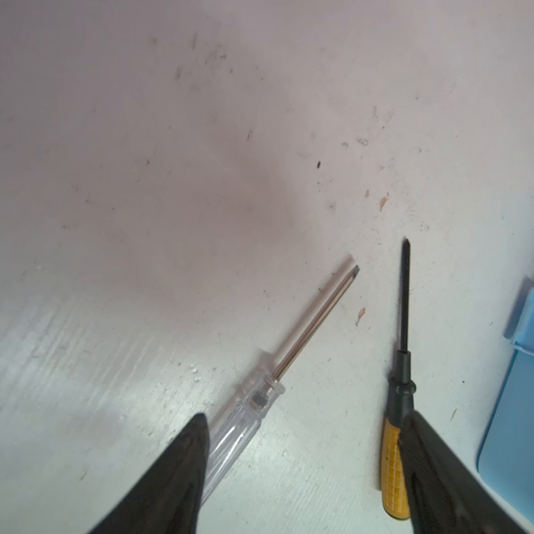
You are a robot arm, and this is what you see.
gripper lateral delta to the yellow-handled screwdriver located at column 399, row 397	Right by 6.1 cm.
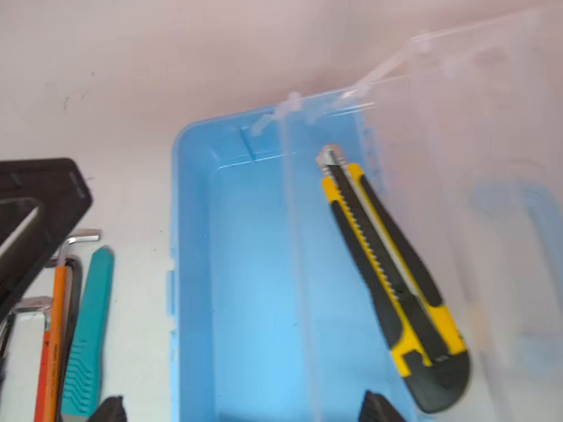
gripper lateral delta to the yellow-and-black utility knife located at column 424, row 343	Right by 10.6 cm.
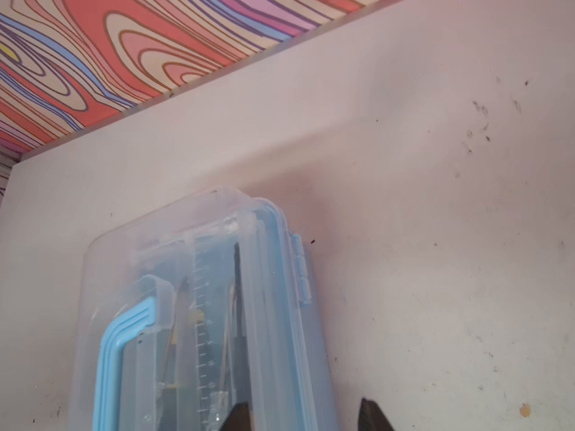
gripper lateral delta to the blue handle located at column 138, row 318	Left by 10.4 cm.
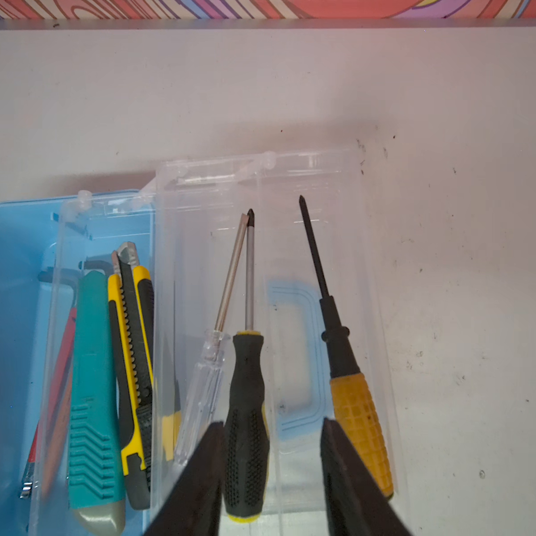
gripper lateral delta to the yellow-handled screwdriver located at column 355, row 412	Right by 4.6 cm.
